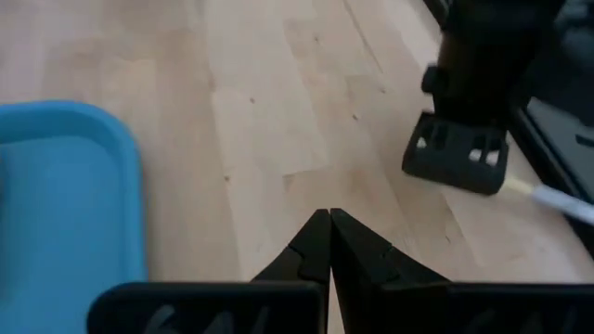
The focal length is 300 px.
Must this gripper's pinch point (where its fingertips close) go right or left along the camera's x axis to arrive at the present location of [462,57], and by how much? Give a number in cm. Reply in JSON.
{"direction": "right", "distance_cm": 9.3}

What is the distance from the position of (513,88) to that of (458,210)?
11.0cm

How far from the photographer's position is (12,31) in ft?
0.90

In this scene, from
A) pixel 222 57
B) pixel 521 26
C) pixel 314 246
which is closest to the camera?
pixel 314 246

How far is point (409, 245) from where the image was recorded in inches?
9.38

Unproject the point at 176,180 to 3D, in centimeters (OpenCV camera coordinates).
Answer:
(-9.6, 1.0, 23.4)

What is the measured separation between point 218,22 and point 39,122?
0.19m

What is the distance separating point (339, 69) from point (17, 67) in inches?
11.55

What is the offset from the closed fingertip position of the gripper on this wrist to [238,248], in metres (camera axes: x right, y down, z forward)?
(-0.055, 0.040, 0.108)

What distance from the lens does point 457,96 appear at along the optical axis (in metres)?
0.20

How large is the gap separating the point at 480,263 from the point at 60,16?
44.6 cm

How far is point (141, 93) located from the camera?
0.868 ft

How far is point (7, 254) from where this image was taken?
0.633 ft

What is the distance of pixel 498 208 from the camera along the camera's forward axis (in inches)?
10.48

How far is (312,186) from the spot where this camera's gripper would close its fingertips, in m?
0.14

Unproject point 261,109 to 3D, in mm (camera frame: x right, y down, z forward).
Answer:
(-34, -54, 275)

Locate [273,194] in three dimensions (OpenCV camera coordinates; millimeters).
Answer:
(-20, 21, 240)

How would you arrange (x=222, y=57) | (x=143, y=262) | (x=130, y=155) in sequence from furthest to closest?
(x=222, y=57)
(x=130, y=155)
(x=143, y=262)

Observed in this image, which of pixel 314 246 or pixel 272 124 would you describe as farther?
pixel 272 124

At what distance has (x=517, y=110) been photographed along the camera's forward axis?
30.8cm

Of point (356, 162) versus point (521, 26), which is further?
point (356, 162)

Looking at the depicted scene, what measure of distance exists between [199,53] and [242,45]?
0.04 meters

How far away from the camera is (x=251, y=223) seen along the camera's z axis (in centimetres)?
22.7

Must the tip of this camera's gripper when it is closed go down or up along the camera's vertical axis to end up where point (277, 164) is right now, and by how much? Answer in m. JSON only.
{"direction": "up", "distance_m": 0.022}

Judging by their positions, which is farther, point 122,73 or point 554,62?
point 122,73

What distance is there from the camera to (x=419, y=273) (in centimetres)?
6.0

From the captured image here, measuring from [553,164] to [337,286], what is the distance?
0.998ft
